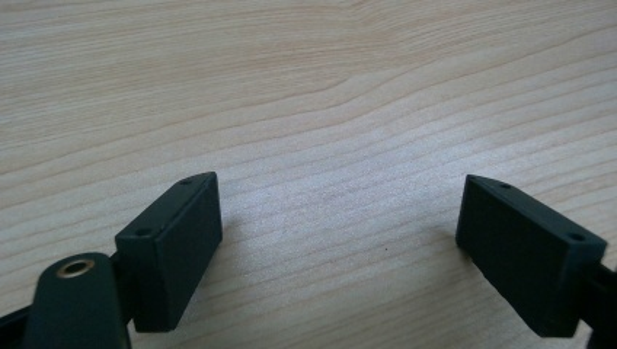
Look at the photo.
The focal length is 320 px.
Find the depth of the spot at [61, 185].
The spot at [61, 185] sits about 4.5 inches away.
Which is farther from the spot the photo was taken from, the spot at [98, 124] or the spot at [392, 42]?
That would be the spot at [392, 42].
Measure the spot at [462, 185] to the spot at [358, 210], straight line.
Somewhere around 1.5 inches.
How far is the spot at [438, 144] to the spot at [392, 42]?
Straight line: 2.3 inches.
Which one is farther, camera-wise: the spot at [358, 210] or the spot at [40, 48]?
It would be the spot at [40, 48].
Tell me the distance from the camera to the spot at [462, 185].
Depth: 4.5 inches.
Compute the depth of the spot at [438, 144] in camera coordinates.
I'd say 4.8 inches.
